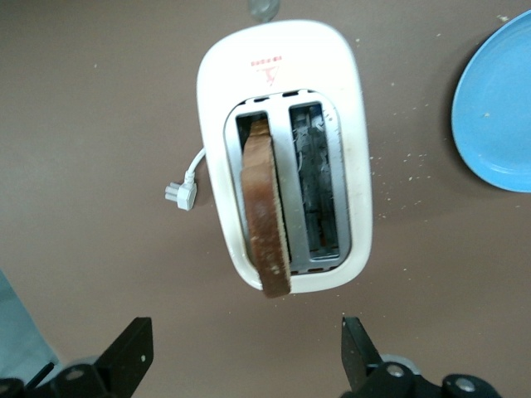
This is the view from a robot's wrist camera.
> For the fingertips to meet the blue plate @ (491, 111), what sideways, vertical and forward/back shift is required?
Right 267 millimeters, up 149 millimeters and forward 217 millimeters.
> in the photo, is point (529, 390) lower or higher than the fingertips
Lower.
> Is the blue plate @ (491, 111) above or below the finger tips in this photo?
Above.
